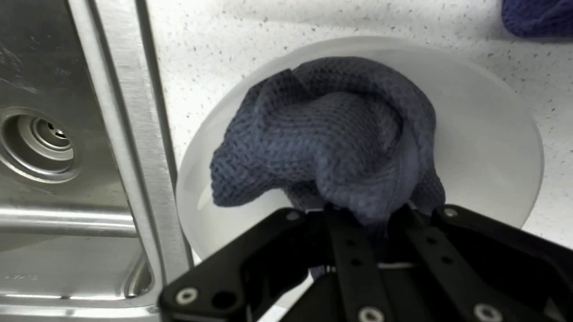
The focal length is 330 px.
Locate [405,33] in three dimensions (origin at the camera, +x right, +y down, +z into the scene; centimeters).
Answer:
(7.4, -8.2, 20.9)

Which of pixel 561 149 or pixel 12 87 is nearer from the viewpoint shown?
pixel 561 149

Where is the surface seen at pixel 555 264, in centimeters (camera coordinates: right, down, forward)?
(7.5, 2.9, 9.3)

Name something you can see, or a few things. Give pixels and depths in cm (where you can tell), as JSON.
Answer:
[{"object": "towel", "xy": [335, 130], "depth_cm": 11.5}, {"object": "bowl", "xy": [488, 143]}]

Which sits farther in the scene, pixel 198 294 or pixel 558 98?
pixel 558 98

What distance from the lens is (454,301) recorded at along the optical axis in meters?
0.073

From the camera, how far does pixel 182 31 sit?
0.214 metres

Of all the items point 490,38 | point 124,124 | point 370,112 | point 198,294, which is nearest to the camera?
point 198,294

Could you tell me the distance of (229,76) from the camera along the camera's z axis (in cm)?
22.9

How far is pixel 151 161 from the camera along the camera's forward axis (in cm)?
27.1

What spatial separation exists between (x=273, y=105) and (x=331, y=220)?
0.157 ft

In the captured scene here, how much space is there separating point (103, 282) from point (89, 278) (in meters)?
0.020

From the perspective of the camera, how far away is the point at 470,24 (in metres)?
0.204

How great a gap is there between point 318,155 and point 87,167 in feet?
1.356

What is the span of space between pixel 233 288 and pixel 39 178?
0.477m

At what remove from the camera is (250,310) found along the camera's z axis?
0.309 feet

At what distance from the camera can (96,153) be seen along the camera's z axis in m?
0.411

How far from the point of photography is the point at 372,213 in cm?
11.3
